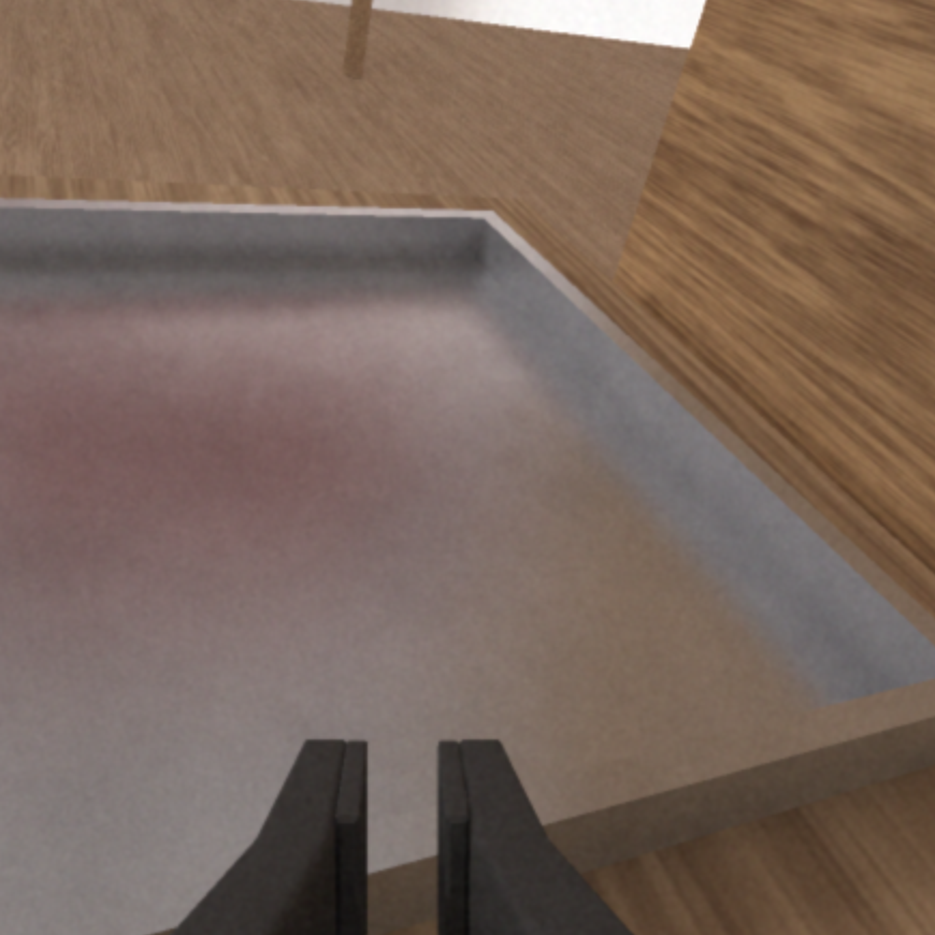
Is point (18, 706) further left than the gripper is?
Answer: Yes
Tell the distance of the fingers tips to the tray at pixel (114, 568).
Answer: Roughly 11.4 cm.
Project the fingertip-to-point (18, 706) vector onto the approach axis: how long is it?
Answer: Close to 6.2 cm.
